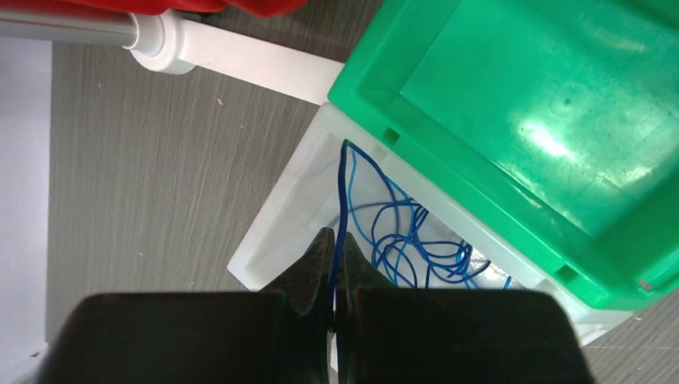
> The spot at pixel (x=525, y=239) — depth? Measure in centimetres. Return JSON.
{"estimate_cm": 13.9}
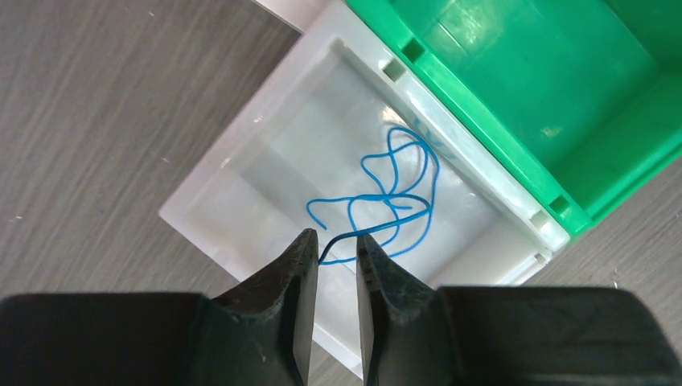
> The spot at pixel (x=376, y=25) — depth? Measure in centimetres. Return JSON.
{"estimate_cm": 13.1}
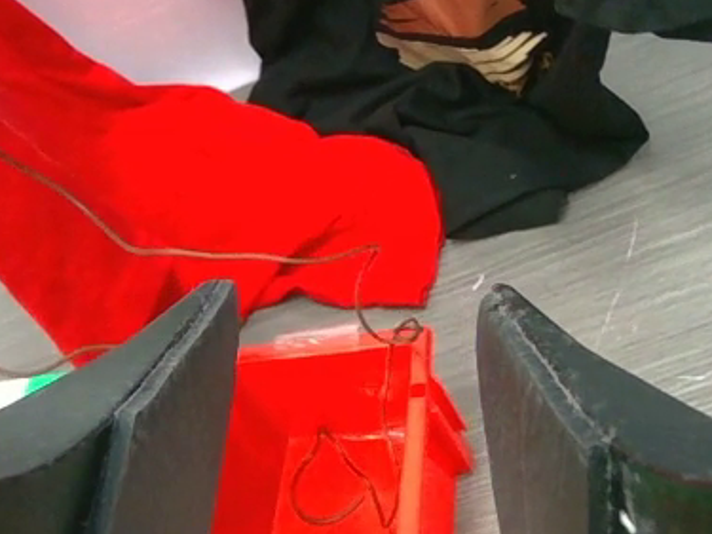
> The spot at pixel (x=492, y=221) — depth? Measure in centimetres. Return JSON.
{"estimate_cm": 50.0}
